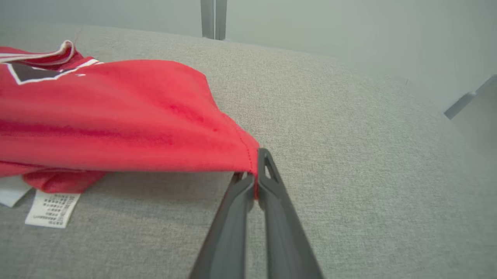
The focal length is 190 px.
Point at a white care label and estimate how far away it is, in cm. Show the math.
Position in the image: (52, 207)
Opposite edges: (50, 227), (54, 193)
Apparent span = sqrt((54 - 50)^2 + (227 - 193)^2) = 34 px
True span ≈ 2.4 cm
Distance from the camera = focal length * true span / apparent span = 190 * 2.4 / 34 = 13.4 cm
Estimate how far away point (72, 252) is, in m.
0.119
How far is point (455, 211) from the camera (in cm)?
18.5
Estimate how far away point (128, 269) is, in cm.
12.0
